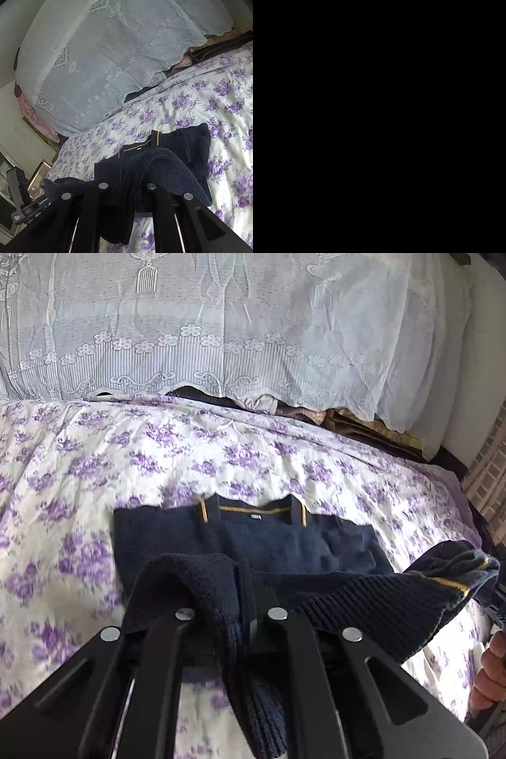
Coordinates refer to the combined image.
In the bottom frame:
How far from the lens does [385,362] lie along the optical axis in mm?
513

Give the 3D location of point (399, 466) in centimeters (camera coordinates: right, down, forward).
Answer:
(41.9, -11.0, 58.2)

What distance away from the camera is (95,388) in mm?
486

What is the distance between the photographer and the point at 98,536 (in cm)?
21.4

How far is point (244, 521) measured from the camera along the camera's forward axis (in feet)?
1.041

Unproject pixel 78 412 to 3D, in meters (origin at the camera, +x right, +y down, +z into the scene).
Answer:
(-0.359, -0.198, 0.373)

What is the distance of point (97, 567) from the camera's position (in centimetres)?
19.0

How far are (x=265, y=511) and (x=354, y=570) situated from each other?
154 millimetres

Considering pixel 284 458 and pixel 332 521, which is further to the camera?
pixel 284 458

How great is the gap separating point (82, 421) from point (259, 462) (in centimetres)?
36.8

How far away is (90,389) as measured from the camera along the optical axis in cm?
48.5

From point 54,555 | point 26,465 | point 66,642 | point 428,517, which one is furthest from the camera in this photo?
point 428,517

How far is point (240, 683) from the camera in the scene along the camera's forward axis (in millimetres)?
76

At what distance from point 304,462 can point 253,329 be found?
0.370 metres

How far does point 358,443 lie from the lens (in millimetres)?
625

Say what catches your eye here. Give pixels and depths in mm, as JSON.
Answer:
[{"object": "bed", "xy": [38, 487], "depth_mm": 230}]

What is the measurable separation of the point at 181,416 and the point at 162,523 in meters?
0.318

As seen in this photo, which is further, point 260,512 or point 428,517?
point 428,517
